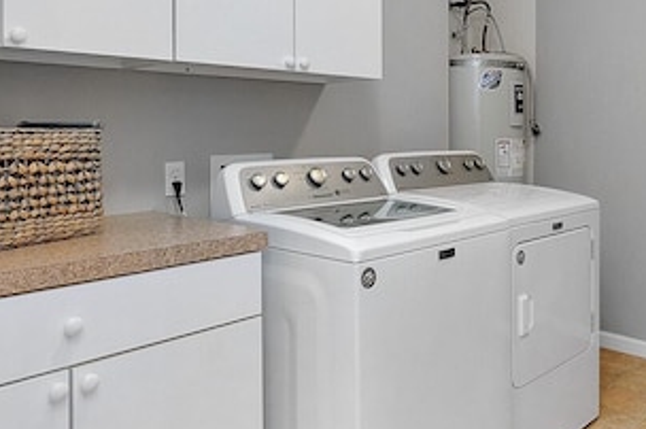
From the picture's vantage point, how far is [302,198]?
2.11 m

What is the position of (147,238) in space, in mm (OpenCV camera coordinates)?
(-391, 46, 1525)

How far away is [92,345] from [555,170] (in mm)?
2635

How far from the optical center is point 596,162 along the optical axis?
10.2 ft

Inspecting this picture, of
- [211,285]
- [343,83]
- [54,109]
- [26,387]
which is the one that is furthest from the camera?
[343,83]

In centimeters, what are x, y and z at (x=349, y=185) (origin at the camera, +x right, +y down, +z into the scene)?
(10, -11, 229)

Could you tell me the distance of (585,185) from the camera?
317 cm

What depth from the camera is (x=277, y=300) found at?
1.74 metres

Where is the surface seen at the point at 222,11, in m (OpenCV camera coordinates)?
(-0.28, -0.58, 1.78)

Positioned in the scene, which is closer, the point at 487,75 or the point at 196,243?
the point at 196,243

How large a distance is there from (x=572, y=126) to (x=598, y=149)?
0.19 m

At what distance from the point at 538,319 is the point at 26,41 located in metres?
1.70

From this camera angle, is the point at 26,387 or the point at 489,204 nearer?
the point at 26,387

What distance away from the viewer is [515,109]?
124 inches

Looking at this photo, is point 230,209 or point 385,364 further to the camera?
point 230,209

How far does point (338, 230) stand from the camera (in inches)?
64.5

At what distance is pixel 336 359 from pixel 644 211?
2.09 meters

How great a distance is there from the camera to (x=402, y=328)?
5.31ft

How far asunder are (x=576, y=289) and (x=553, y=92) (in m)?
1.37

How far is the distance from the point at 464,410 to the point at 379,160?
1019 mm

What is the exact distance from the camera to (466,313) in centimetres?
177

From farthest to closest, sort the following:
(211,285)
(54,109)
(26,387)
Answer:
(54,109)
(211,285)
(26,387)

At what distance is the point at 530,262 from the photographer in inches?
80.7
